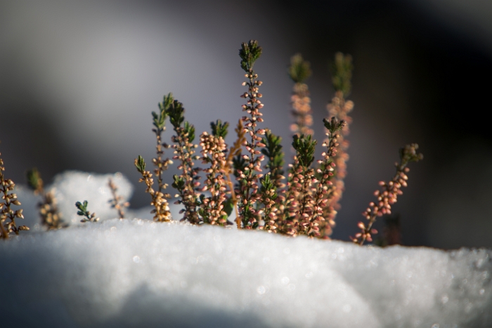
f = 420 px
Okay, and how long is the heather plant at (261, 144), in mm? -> 137 mm
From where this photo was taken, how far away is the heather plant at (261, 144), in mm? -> 195 mm
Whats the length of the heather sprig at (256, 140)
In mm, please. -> 89 mm
